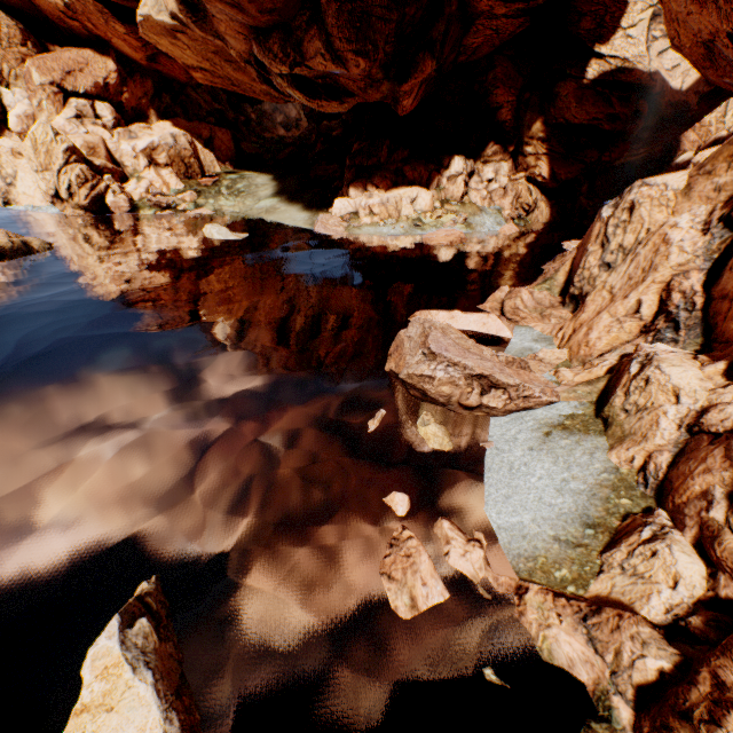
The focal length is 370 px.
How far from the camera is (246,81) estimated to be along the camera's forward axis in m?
40.8

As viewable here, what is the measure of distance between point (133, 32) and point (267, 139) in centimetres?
2630

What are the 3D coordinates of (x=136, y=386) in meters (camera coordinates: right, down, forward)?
(-8.04, 0.70, 12.83)

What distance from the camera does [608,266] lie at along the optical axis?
15344 millimetres

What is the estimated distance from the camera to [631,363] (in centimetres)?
1005

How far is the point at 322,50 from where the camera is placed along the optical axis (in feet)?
92.7

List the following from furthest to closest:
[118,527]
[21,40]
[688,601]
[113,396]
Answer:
[21,40]
[113,396]
[118,527]
[688,601]

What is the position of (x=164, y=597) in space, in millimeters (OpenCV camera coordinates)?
(-3788, 4324, 6867)

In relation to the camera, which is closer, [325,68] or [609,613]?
[609,613]

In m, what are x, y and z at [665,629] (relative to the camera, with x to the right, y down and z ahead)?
(4.91, 4.31, 6.01)

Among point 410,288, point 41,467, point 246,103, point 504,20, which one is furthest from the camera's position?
point 246,103

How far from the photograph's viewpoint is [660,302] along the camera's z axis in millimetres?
12195

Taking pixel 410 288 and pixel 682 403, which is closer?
pixel 682 403

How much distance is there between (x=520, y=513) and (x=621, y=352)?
7.03 metres

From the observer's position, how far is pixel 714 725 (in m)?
4.42

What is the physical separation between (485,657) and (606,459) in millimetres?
5709

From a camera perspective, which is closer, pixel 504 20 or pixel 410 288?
pixel 410 288

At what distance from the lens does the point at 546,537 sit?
26.4ft

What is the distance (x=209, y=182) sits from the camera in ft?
159

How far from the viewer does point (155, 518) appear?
8.44 metres

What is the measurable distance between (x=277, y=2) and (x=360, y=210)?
1626 cm

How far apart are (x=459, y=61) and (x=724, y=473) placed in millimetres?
46128

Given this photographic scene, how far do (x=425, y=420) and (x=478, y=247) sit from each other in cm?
2483
